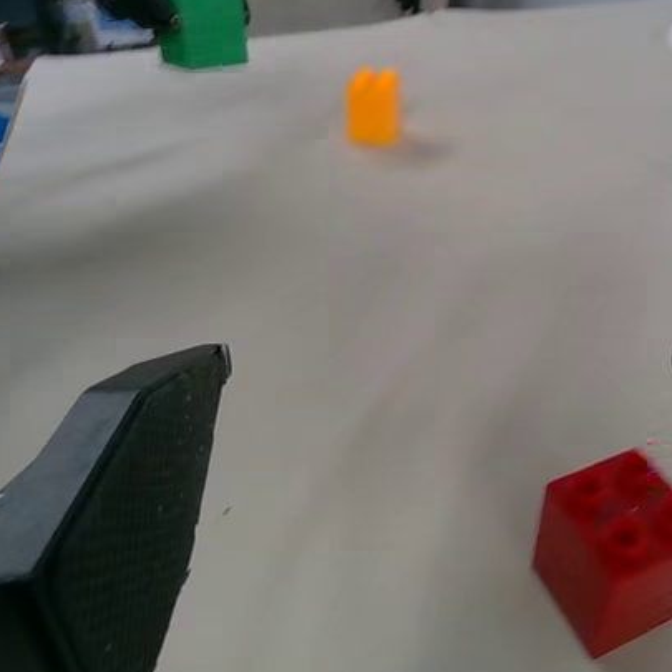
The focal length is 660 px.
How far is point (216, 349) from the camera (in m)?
0.10
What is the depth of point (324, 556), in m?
0.19
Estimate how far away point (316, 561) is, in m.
0.19
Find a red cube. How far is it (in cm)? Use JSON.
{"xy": [621, 551], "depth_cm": 15.0}
